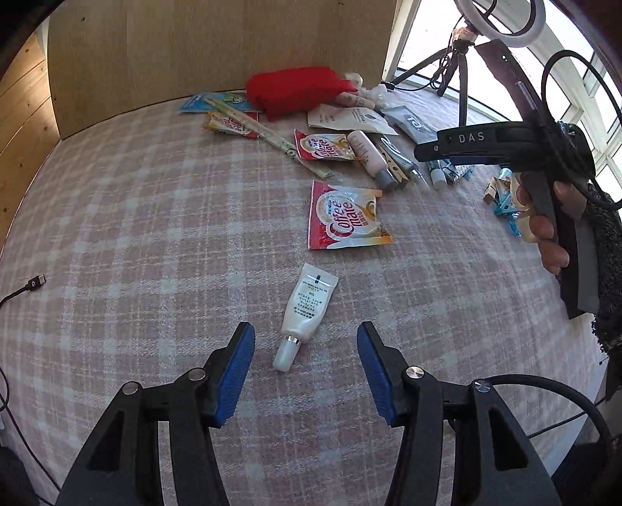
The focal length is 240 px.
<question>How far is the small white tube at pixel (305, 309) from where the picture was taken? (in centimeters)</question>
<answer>13.9 centimeters</answer>
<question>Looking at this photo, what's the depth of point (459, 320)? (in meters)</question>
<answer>0.156 meters</answer>
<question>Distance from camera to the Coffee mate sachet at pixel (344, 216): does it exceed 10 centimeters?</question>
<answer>yes</answer>
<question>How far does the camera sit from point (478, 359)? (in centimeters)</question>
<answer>14.3 centimeters</answer>
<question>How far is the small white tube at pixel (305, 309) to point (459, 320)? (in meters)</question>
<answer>0.123 meters</answer>
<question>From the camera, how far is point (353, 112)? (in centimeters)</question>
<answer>23.8 centimeters</answer>
